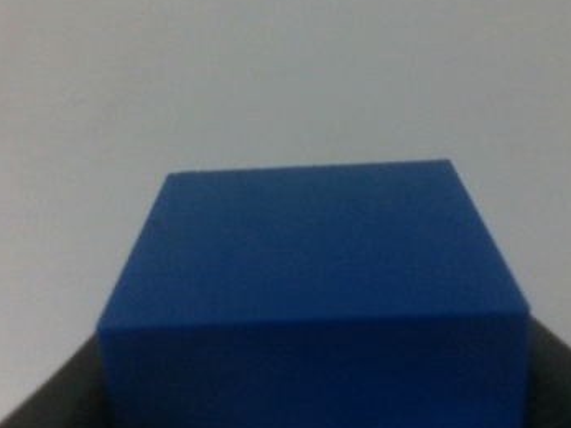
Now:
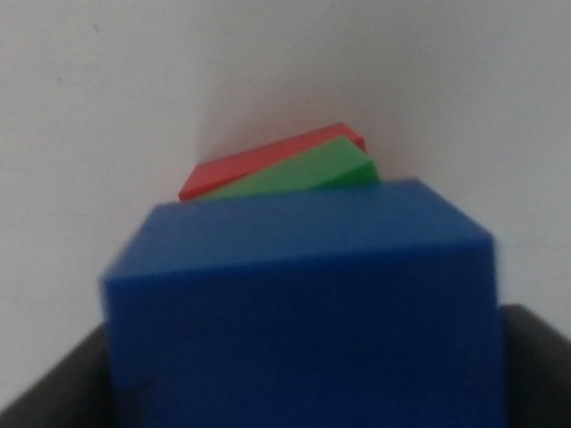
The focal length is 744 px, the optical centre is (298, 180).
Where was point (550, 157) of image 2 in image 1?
out of view
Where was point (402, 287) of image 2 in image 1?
moved
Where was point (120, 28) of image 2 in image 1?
out of view
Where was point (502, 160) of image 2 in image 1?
out of view
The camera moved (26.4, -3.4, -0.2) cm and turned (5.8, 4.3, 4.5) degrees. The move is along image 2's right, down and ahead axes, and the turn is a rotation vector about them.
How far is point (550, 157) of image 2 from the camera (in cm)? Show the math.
Match in image 1: out of view, so can't triangulate
Estimated depth ~ 25.6 cm
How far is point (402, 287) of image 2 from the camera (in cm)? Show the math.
Match in image 1: it moved, so can't triangulate
Estimated depth ~ 10.3 cm
